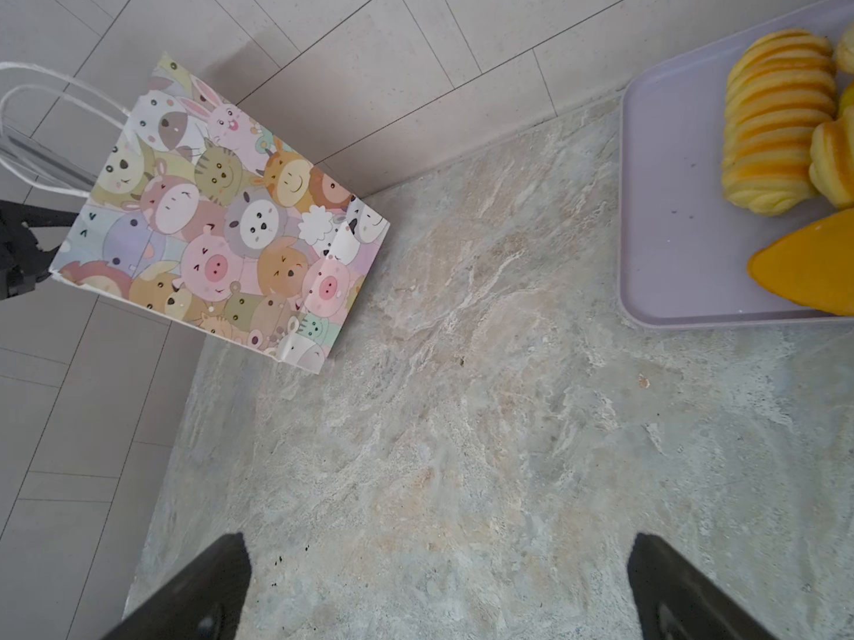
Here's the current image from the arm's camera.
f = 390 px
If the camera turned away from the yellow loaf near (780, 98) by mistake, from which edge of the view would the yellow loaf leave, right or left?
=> right
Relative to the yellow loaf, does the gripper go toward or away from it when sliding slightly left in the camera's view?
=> away from
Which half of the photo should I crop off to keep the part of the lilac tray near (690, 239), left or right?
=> left
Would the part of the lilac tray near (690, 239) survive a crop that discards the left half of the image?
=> yes
